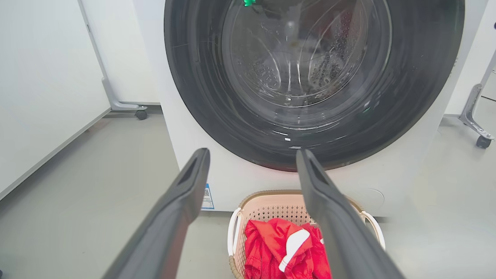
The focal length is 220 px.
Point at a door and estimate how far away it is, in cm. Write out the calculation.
Location: (195, 74)
Edges: (170, 67), (452, 67)
Span in pixels = 452 - 170 = 282 px
True span ≈ 45.1 cm
Depth = focal length · true span / span in pixels = 220 · 45.1 / 282 = 35.2 cm
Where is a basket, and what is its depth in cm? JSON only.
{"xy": [262, 212], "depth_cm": 52.5}
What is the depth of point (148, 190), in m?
0.714
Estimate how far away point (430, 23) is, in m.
0.302
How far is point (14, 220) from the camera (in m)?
0.609
